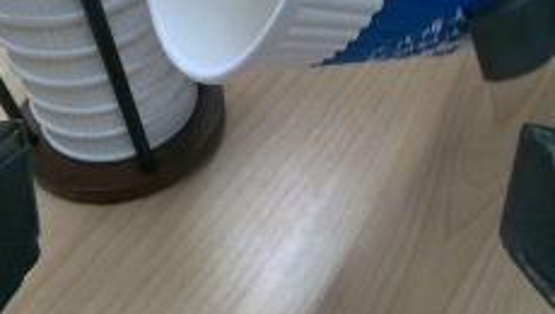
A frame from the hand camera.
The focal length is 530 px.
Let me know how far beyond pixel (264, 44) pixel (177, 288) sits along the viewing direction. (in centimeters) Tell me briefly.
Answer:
Looks like 11.1 centimeters.
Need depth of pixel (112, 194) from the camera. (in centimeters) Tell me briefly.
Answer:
Looks like 22.7 centimeters.
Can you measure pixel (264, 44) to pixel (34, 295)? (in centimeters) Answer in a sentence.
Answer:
They're about 16.4 centimeters apart.
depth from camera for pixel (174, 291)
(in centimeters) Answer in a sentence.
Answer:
It's roughly 20.4 centimeters from the lens.
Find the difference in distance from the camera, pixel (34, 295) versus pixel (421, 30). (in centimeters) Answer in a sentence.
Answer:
It's 9.0 centimeters deeper.
